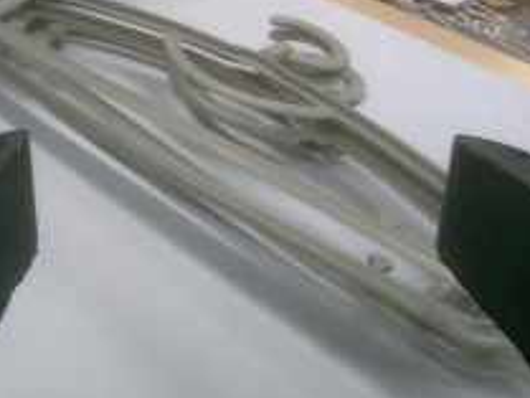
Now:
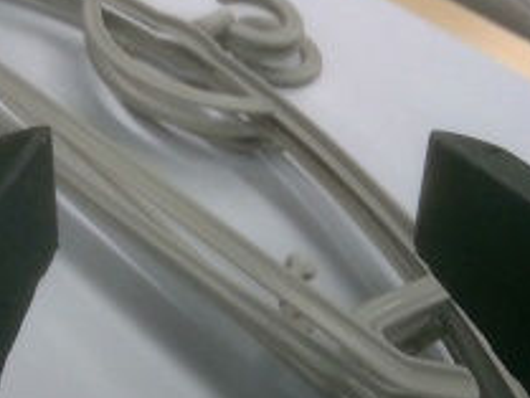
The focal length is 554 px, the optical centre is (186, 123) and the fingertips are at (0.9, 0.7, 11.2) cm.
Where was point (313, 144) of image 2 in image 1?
[378, 141]
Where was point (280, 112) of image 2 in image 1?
[345, 117]
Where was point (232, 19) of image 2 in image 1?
[289, 48]
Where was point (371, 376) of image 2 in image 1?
[451, 334]
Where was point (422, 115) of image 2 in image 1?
[461, 127]
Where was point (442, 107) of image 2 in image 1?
[478, 120]
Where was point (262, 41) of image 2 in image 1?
[316, 66]
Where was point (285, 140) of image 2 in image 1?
[346, 143]
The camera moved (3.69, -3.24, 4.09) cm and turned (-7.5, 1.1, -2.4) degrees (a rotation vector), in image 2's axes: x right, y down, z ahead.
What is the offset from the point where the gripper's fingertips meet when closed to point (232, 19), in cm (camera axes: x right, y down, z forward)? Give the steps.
Match in image 1: (289, 48)
Lens distortion: small
With the camera's turn undone = (289, 48) rotated by (7.5, -1.1, 2.4) degrees = (285, -23)
Parallax in x = 285 - 232 = 53 px
Pixels from centre = 285 - 186 = 99 px
Depth = (focal length · move right - pixels from centre · move ahead) / parallax = (554 · 3.69 - 99 · 4.09) / 53 = (2044.26 - 404.91) / 53 = 1639.35 / 53 = 30.9 cm
Right of the camera = (x - centre x) · depth / focal length = (232 - 186) · 30.9 / 554 = 2.6 cm
Down from the camera = (y - centre y) · depth / focal length = (19 - 123) · 30.9 / 554 = -5.8 cm
From the fingertips = (right, down, depth) - fingertips = (2.6, -5.8, 30.9) - (0.9, 0.7, 11.2) = (1.7, -6.5, 19.7) cm
Between the fingers? no
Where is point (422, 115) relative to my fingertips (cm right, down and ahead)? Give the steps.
Match in image 1: (461, 127)
Lens distortion: small
With the camera's turn undone = (461, 127) rotated by (7.5, -1.1, 2.4) degrees = (451, 66)
Parallax in y = 66 - 115 = -49 px
Pixels from centre = 66 - 123 = -57 px
Depth = (focal length · move down - pixels from centre · move ahead) / parallax = (554 · (-3.24) - (-57) · 4.09) / (-49) = (-1794.96 - (-233.13)) / (-49) = -1561.83 / (-49) = 31.9 cm
Right of the camera = (x - centre x) · depth / focal length = (422 - 186) · 31.9 / 554 = 13.6 cm
Down from the camera = (y - centre y) · depth / focal length = (115 - 123) · 31.9 / 554 = -0.5 cm
From the fingertips = (right, down, depth) - fingertips = (13.6, -0.5, 31.9) - (0.9, 0.7, 11.2) = (12.7, -1.2, 20.7) cm
Between the fingers? no
